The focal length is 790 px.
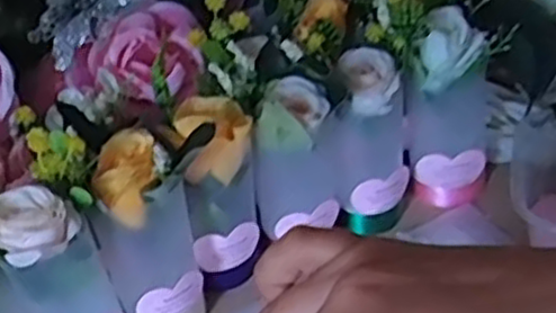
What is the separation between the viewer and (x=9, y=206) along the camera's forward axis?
401 millimetres

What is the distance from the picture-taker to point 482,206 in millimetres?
551

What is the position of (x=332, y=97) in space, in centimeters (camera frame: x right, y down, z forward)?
(3.2, -3.5, 47.3)

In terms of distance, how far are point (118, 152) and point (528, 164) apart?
0.980 feet

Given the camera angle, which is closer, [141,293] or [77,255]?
[77,255]

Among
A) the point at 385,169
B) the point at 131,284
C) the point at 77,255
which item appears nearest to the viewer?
the point at 77,255

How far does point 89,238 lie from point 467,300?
0.27 metres

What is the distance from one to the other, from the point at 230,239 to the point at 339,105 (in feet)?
0.35

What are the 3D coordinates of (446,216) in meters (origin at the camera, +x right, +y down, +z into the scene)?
(0.117, 0.042, 0.551)

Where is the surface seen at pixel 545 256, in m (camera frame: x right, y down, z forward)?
(0.080, 0.030, 0.239)

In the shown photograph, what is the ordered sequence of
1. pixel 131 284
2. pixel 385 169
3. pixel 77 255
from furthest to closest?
pixel 385 169
pixel 131 284
pixel 77 255

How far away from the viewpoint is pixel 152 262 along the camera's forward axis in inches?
17.97

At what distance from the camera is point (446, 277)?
225mm

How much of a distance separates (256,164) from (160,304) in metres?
0.10

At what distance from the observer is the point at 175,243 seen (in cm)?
45.9

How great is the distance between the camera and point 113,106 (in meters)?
0.46

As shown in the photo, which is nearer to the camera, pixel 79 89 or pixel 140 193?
pixel 140 193

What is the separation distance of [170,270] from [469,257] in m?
0.26

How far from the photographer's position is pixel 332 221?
517 mm

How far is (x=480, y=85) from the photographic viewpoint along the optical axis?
0.56 metres

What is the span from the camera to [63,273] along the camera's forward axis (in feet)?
1.36

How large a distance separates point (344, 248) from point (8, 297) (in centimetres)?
23.9

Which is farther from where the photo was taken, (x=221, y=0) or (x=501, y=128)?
(x=501, y=128)
